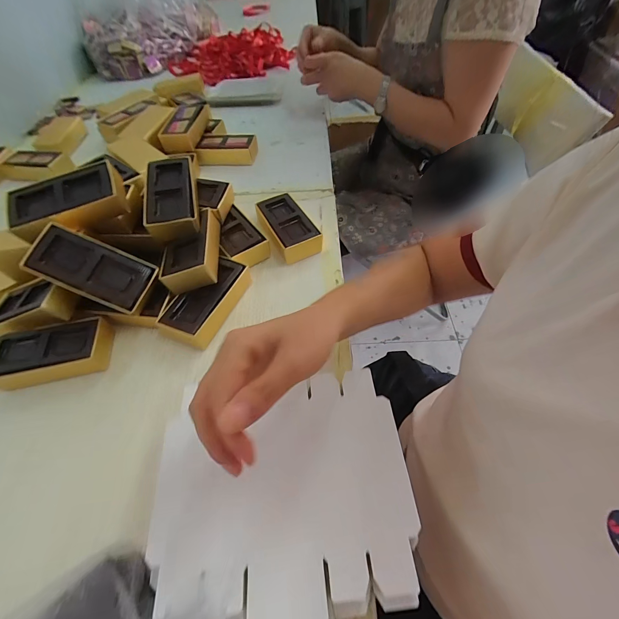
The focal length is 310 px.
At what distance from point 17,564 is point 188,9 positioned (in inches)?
58.22

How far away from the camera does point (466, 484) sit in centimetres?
23.2

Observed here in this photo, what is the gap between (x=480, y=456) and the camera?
0.223 metres

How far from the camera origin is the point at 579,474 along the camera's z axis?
0.158 m

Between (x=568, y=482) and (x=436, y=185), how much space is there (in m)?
0.722

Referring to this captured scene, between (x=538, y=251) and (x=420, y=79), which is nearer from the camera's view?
(x=538, y=251)

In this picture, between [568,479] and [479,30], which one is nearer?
[568,479]

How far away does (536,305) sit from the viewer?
210 mm

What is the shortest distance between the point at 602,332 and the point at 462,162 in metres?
0.692

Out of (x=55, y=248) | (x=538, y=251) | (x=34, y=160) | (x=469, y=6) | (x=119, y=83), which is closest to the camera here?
(x=538, y=251)

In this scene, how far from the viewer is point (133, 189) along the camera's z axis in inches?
15.38

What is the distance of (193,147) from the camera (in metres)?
0.570

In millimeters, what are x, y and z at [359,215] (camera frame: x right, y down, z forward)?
(126, -236, 776)

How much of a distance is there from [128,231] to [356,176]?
2.291ft

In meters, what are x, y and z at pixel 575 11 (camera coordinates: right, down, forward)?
(1.427, -1.598, 1.663)

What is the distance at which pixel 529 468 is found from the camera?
0.184 meters

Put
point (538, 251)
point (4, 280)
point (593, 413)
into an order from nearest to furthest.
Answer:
point (593, 413) → point (538, 251) → point (4, 280)

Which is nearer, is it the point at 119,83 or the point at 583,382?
the point at 583,382

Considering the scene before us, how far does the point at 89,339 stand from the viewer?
13.79 inches

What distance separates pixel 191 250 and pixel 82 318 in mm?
145

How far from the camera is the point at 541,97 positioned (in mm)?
709

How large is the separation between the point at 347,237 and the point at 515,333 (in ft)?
1.996

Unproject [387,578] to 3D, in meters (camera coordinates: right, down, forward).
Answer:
(0.051, 0.176, 0.202)
